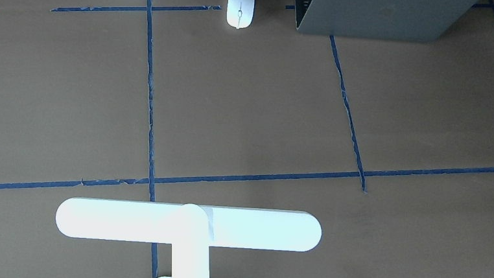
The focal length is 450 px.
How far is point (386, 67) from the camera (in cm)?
96.2
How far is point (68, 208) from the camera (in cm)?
46.2
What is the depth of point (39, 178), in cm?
83.0
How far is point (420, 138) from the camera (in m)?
0.894
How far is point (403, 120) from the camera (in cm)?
91.3
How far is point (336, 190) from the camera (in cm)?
84.4
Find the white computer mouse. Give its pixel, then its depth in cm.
(240, 13), 97.3 cm
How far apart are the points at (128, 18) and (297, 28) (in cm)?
37.0
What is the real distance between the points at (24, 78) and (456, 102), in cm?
89.4
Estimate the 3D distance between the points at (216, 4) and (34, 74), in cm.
42.7
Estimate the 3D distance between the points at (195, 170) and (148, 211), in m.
0.382
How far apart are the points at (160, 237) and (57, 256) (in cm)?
38.4
